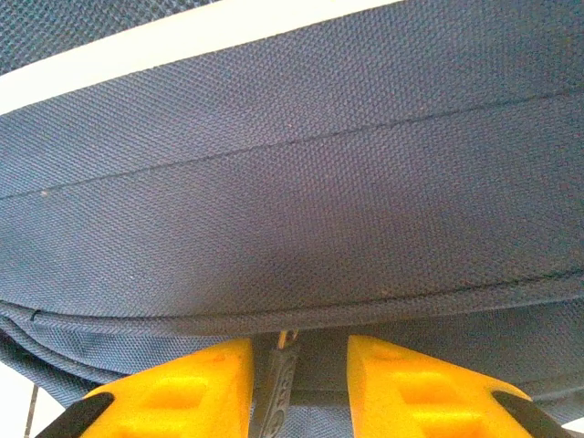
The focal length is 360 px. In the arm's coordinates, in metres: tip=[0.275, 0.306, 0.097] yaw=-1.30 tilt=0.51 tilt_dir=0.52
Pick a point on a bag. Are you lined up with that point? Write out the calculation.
Bag: pixel (292, 182)
Going straight down, the gripper lands at: (299, 355)
Error right in the picture ≈ 0.002 m
Error up in the picture ≈ 0.043 m
Picture right, in the arm's axes = (cos(yaw), sin(yaw)) = (cos(-1.30), sin(-1.30)) = (0.267, -0.964)
Picture up, in the arm's axes = (-sin(yaw), cos(yaw)) = (0.964, 0.267)
Move = error right × picture right + error up × picture up = 0.002 × (0.267, -0.964) + 0.043 × (0.964, 0.267) = (0.042, 0.010) m
New position = tip + move = (0.275, 0.306) + (0.042, 0.010) = (0.317, 0.316) m
Distance to move = √(0.042² + 0.010²) = 0.043 m
Lined up (within 0.02 m)? 0.043 ≥ 0.02, so no
